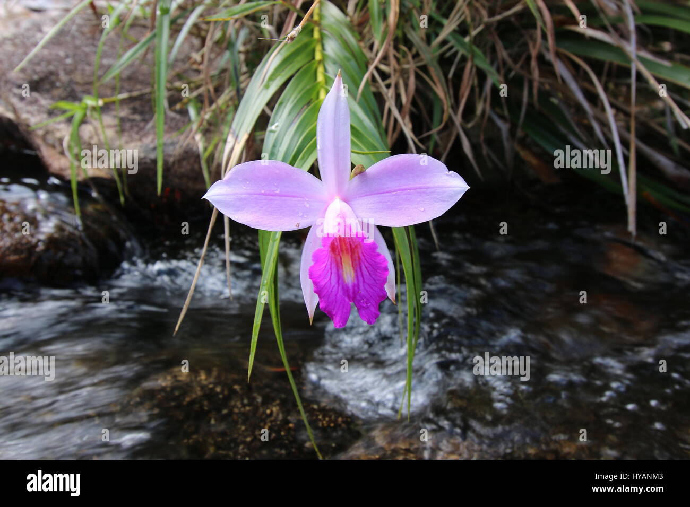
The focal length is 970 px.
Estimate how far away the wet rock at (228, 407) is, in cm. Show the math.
Opposite edges: (130, 414), (352, 418)
True size: about 7.8 cm
Size in pixels = sqrt((352 - 130)^2 + (418 - 414)^2) = 222 px
Distance = focal length * true size / size in pixels = 970 * 7.8 / 222 = 34.1 cm
